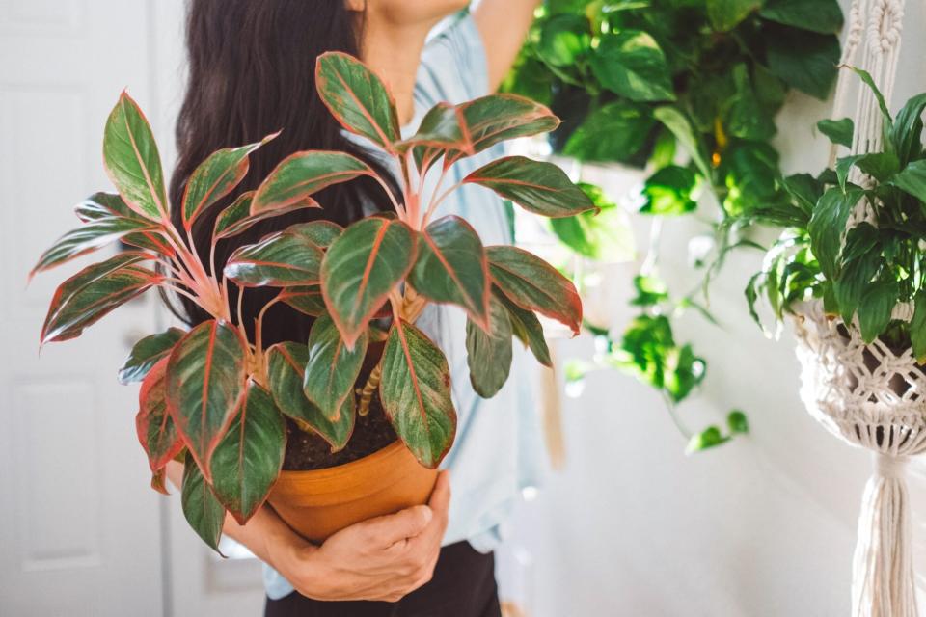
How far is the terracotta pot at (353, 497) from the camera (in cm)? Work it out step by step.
Endpoints: (276, 514), (437, 471)
Physical size: about 14.7 cm
Apparent size = sqrt((437 - 276)^2 + (514 - 471)^2) = 167 px
Focal length: about 800 px
Depth = focal length * physical size / apparent size = 800 * 14.7 / 167 = 70.4 cm
